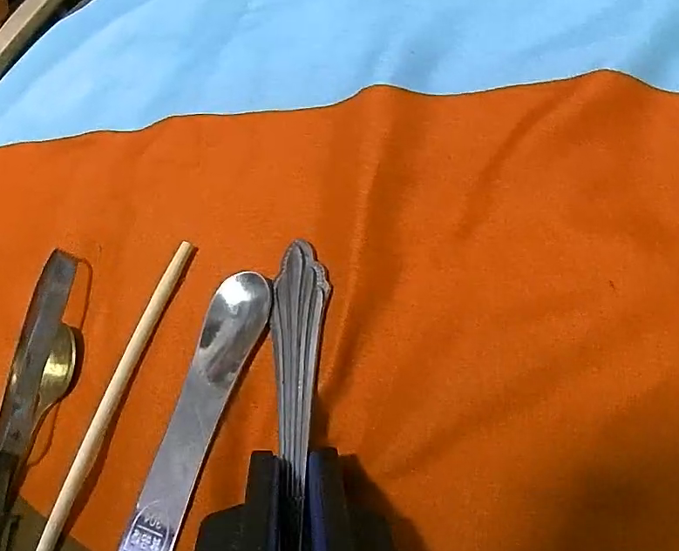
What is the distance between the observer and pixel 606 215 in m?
0.116

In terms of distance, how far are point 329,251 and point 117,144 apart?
0.422 feet

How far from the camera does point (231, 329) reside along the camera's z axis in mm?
143

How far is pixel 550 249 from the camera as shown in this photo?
0.118 meters

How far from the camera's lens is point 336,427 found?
4.73 inches

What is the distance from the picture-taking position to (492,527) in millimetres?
96

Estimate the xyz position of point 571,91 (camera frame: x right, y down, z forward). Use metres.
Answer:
(0.065, -0.052, 0.134)

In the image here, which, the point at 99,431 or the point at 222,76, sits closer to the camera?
the point at 99,431

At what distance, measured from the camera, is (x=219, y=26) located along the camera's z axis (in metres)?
0.223

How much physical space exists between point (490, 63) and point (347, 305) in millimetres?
87

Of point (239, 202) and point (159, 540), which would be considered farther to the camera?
point (239, 202)

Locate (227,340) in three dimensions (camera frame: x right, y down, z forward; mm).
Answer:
(-30, 17, 141)

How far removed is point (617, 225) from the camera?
0.114m

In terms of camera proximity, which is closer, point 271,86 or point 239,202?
point 239,202

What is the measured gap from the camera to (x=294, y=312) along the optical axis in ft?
0.446

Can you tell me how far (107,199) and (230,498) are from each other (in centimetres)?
13.3

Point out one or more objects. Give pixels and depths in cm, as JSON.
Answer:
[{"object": "steel fork", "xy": [302, 311], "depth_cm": 13.5}, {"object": "steel spoon", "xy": [227, 319], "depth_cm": 14.4}]

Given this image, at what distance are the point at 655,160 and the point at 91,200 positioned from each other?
0.200m
